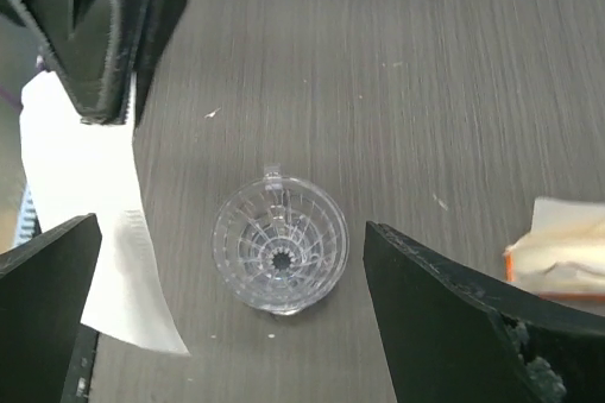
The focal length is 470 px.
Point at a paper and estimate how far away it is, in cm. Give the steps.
Location: (566, 253)
Opposite edges: (559, 291), (562, 201)
Apparent size = √((562 − 559)² + (291 − 201)²) = 90 px
True size ≈ 7.7 cm
Depth = focal length × true size ÷ apparent size = 470 × 7.7 ÷ 90 = 40.2 cm
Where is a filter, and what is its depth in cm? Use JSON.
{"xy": [281, 235], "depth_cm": 41.7}
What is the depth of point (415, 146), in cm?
55.0
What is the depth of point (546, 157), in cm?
52.6
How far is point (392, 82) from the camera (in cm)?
58.3
